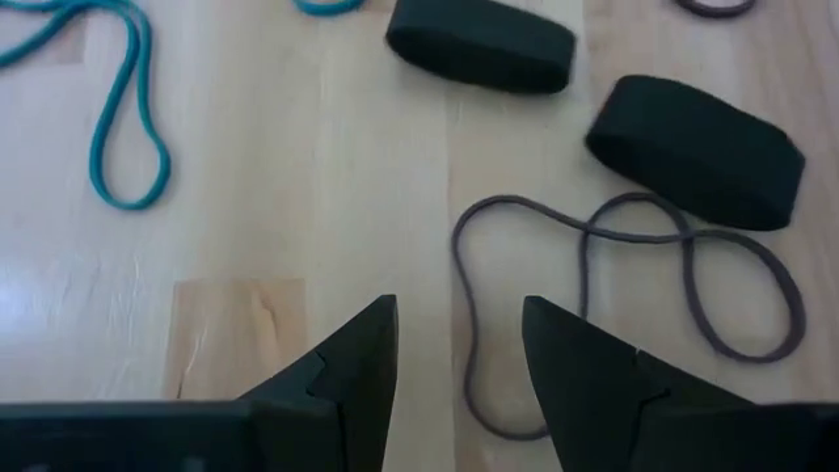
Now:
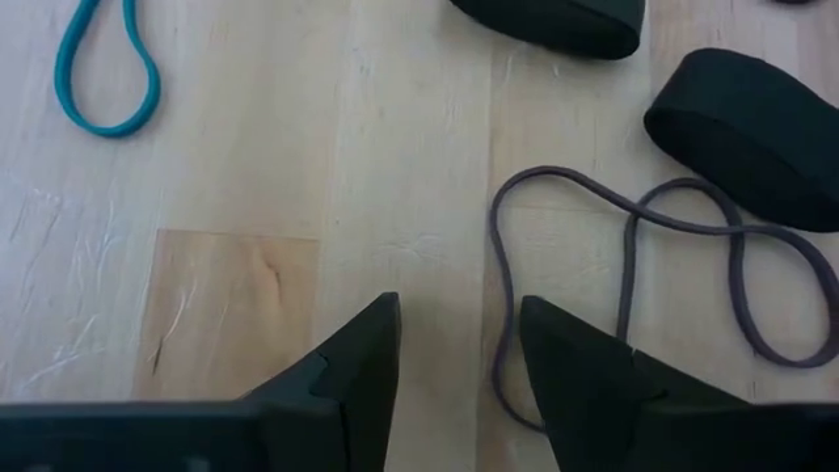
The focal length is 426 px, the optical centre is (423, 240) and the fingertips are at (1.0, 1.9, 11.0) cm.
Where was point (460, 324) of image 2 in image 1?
[431, 345]
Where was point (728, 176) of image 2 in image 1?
[668, 188]
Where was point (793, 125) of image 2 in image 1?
[719, 137]
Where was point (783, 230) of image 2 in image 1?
[731, 231]
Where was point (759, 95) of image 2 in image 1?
[683, 113]
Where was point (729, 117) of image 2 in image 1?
[657, 136]
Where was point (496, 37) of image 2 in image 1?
[448, 83]
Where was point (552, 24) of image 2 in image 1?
[493, 69]
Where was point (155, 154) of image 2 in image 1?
[170, 219]
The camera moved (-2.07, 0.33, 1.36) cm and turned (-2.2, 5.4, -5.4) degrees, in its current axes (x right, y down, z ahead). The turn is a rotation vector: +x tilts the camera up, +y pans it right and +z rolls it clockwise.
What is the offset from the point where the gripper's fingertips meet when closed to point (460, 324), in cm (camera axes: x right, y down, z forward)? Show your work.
Match in image 1: (431, 345)
Lens distortion: small
Corrected for the turn = (431, 345) rotated by (2.2, -5.4, 5.4) degrees = (382, 327)
Shift in x = 382 - 460 = -78 px
Pixels from centre = 382 - 423 = -41 px
Depth = (focal length × move right - pixels from centre × move ahead) / shift = (426 × (-2.07) - (-41) × 1.36) / (-78) = (-881.82 - (-55.76)) / (-78) = -826.06 / (-78) = 10.6 cm
Right of the camera = (x - centre x) × depth / focal length = (460 - 423) × 10.6 / 426 = 0.9 cm
Down from the camera = (y - centre y) × depth / focal length = (324 - 240) × 10.6 / 426 = 2.1 cm
Offset = (right, down, depth) - fingertips = (0.9, 2.1, 10.6) - (1.0, 1.9, 11.0) = (-0.1, 0.2, -0.4) cm
If I closed now, would that point be between the fingertips? yes
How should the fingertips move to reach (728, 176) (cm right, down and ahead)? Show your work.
Match in image 1: (668, 188)
Lens distortion: small
Corrected for the turn = (668, 188) rotated by (2.2, -5.4, 5.4) degrees = (622, 195)
Shift in x = 622 - 728 = -106 px
Pixels from centre = 622 - 423 = 199 px
Depth = (focal length × move right - pixels from centre × move ahead) / shift = (426 × (-2.07) - 199 × 1.36) / (-106) = (-881.82 - 270.64) / (-106) = -1152.46 / (-106) = 10.9 cm
Right of the camera = (x - centre x) × depth / focal length = (728 - 423) × 10.9 / 426 = 7.8 cm
Down from the camera = (y - centre y) × depth / focal length = (176 - 240) × 10.9 / 426 = -1.6 cm
Offset = (right, down, depth) - fingertips = (7.8, -1.6, 10.9) - (1.0, 1.9, 11.0) = (6.8, -3.5, -0.1) cm
If I closed now, would that point be between the fingertips? no
